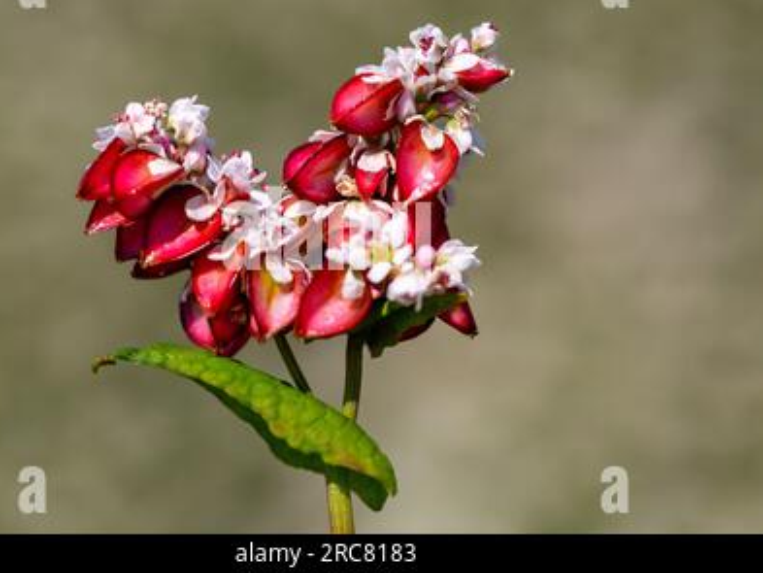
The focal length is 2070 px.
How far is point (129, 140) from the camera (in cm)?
16.2
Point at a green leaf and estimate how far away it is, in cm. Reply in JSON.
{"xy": [280, 418], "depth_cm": 15.6}
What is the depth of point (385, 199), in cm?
16.0
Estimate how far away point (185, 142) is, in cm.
16.0
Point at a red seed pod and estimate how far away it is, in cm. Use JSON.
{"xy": [175, 228], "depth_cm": 16.0}
